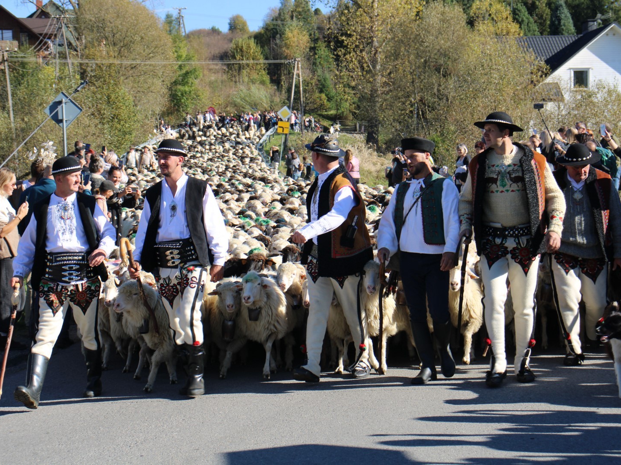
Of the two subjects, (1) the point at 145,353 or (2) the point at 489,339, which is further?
(1) the point at 145,353

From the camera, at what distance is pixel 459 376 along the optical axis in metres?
6.17

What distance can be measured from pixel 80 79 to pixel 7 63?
17.9 ft

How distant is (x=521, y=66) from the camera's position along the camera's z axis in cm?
3186

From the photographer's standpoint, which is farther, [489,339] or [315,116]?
[315,116]

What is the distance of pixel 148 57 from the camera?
47.9 m

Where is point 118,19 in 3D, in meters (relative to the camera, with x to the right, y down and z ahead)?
(-13.27, -14.76, 47.11)

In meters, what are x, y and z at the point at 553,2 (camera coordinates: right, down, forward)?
(23.20, -22.02, 65.87)

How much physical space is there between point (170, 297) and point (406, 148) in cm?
243

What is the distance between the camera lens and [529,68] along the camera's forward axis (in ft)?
105

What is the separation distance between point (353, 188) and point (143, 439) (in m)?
2.78

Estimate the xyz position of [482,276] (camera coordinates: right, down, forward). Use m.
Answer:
(1.45, 0.37, 5.81)

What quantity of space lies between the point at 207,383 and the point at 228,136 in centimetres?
4679

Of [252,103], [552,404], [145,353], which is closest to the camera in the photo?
[552,404]

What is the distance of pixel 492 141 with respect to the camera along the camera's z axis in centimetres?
570

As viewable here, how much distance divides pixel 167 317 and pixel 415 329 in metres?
2.47

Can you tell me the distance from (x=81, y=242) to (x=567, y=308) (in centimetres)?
432

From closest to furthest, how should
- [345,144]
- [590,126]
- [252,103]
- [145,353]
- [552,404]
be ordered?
1. [552,404]
2. [145,353]
3. [590,126]
4. [345,144]
5. [252,103]

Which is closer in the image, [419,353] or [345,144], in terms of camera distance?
[419,353]

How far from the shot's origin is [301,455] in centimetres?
441

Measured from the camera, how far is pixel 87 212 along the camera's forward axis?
584cm

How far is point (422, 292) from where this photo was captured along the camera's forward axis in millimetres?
5941

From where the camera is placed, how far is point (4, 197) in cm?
790
